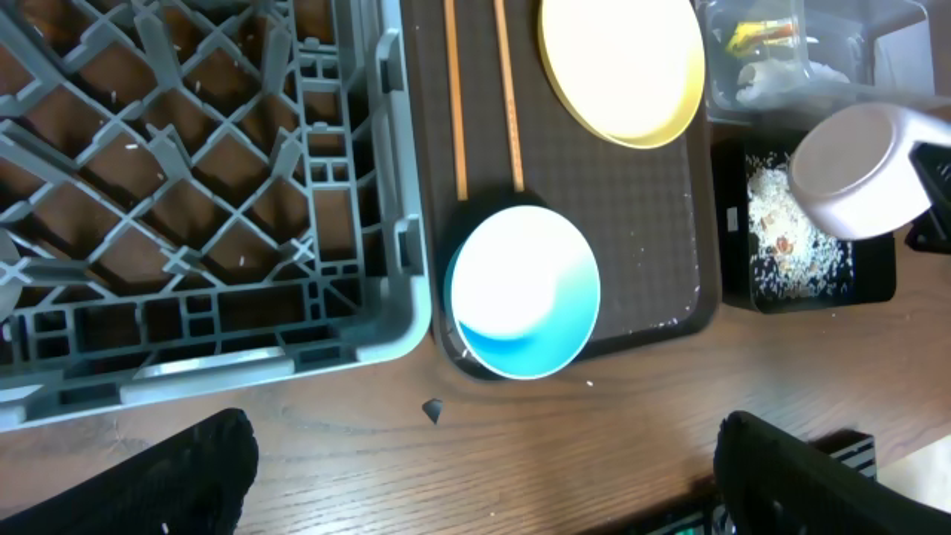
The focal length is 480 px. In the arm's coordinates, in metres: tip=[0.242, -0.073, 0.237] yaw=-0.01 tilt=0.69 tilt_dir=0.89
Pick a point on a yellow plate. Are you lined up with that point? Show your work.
Yellow plate: pixel (621, 45)
Where the gripper would land if it went straight down: (330, 353)
Error right in the picture ~ 0.261 m
Error up in the picture ~ 0.259 m
Picture right, in the arm's axes = (cos(yaw), sin(yaw)) = (cos(-0.01), sin(-0.01)) = (1.000, -0.010)
Picture up, in the arm's axes = (-sin(yaw), cos(yaw)) = (0.010, 1.000)
Move = error right * picture right + error up * picture up = 0.261 * (1.000, -0.010) + 0.259 * (0.010, 1.000) = (0.264, 0.256) m
Target = tip + move = (0.242, -0.073) + (0.264, 0.256) = (0.506, 0.183) m
Distance to move = sqrt(0.264**2 + 0.256**2) = 0.368 m
Lined up (within 0.02 m)? 0.368 >= 0.02, so no
